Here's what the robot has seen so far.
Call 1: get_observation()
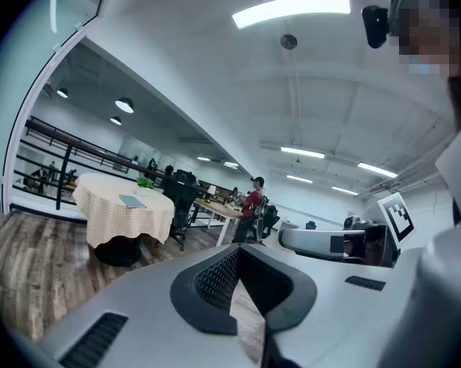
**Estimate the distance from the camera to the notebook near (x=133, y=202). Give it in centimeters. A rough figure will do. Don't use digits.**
Seventy-eight centimetres.

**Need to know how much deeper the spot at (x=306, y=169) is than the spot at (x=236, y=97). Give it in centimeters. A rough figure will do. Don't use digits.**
Two hundred twelve centimetres.

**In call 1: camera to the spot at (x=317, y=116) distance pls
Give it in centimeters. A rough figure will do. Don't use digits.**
Two hundred forty-six centimetres.

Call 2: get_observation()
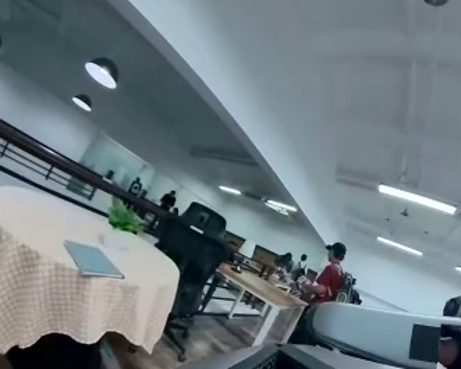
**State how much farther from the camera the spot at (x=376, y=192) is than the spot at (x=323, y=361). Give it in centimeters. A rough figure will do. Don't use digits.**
Three hundred eighty-two centimetres.

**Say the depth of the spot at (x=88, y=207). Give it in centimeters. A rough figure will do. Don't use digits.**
One hundred fifty-six centimetres.

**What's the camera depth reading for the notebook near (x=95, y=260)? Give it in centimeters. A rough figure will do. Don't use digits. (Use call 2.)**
Sixty-five centimetres.

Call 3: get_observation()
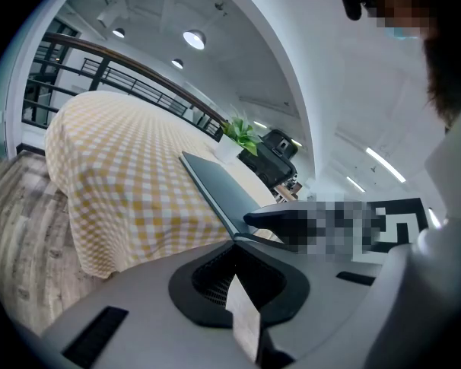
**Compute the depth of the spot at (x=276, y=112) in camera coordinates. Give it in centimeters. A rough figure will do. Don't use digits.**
Four hundred thirty-four centimetres.

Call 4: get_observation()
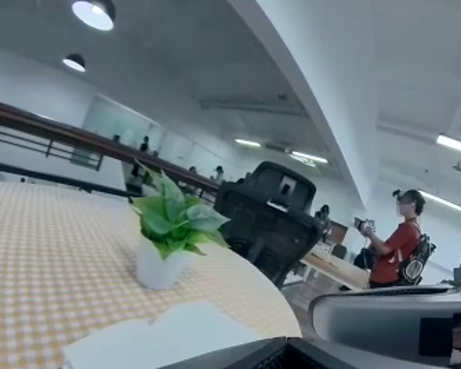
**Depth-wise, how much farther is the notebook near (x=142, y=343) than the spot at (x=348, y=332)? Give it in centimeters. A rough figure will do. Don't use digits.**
Fourteen centimetres.

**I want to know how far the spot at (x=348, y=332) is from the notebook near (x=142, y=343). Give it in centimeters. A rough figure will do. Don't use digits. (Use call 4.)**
Twenty-six centimetres.

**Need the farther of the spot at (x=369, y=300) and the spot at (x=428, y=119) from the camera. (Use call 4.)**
The spot at (x=428, y=119).

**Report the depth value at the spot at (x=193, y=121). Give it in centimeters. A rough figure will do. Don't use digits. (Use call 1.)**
Two hundred eighteen centimetres.

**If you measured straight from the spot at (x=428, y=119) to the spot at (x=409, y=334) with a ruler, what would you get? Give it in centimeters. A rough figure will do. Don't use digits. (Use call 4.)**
Four hundred forty-one centimetres.

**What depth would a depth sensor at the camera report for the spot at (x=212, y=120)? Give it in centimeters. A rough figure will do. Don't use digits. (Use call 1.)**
Two hundred fifty-two centimetres.

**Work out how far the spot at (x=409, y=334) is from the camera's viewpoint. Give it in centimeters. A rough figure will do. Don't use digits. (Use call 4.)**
Six centimetres.

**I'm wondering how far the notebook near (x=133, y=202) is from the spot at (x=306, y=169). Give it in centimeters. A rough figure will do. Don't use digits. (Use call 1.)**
Six hundred eight centimetres.

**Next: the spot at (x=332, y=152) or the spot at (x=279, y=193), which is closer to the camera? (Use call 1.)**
The spot at (x=332, y=152).

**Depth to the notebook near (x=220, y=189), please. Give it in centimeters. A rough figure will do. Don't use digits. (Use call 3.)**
Twenty-two centimetres.

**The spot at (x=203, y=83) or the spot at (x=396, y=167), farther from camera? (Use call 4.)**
The spot at (x=203, y=83).

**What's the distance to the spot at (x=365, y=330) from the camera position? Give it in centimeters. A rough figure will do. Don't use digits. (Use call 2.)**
Eight centimetres.

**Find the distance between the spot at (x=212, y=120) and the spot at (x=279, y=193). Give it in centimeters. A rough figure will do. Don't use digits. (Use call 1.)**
Four hundred ninety-one centimetres.

